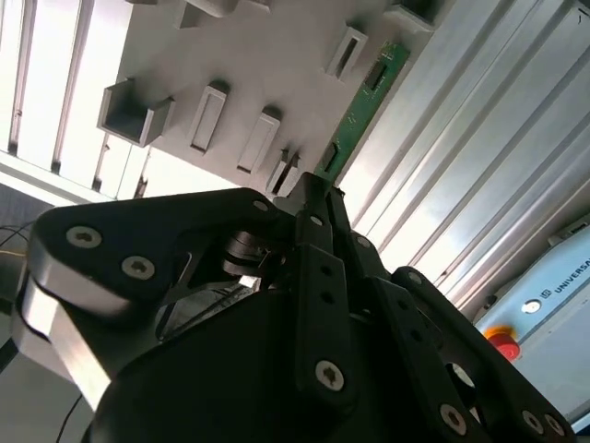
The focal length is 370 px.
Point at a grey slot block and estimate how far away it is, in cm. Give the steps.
Pixel: (353, 41)
Opposite edges: (336, 49), (357, 59)
Span in the image = sqrt((357 - 336)^2 + (59 - 49)^2) = 23 px
Physical span: about 1.6 cm
Distance = focal length * physical span / span in the image = 370 * 1.6 / 23 = 25.7 cm
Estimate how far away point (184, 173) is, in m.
0.340
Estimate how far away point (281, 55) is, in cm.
28.1
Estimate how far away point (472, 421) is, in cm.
6.8
